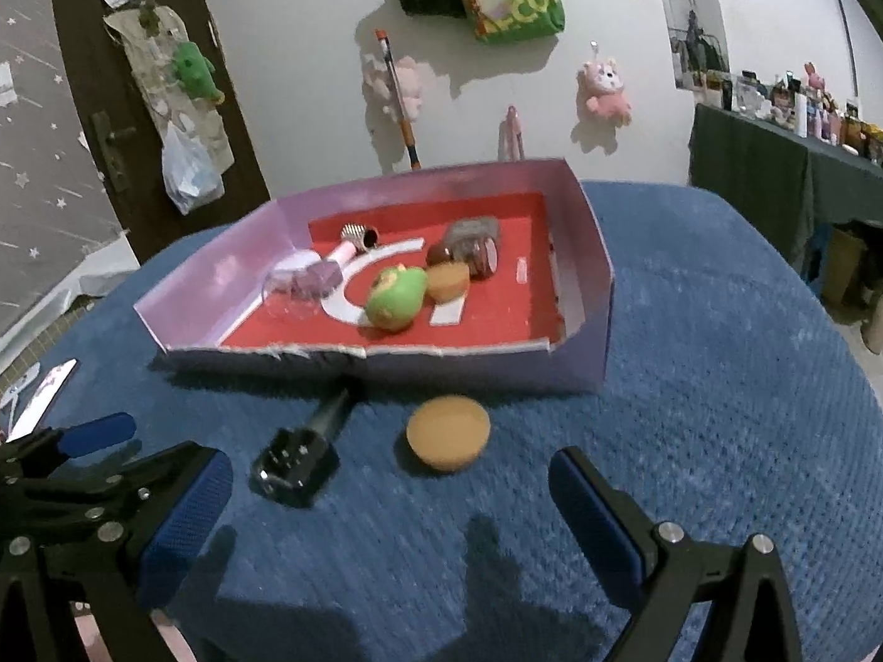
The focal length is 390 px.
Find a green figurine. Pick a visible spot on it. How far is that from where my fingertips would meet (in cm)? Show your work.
Where the fingertips would meet: at (392, 446), depth: about 12.9 cm
Green figurine: at (393, 302), depth: about 24.1 cm
Ahead = object depth - fingertip depth = 24.1 - 12.9 = 11.2 cm
Right of the fingertips: about 0.1 cm
Down from the fingertips: about -6.0 cm
Total distance = sqrt(ahead^2 + right^2 + down^2) = sqrt(11.2^2 + 0.1^2 + (-6.0)^2) = 12.7 cm
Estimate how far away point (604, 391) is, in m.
0.175
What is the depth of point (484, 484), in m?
0.157
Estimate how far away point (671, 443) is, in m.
0.139
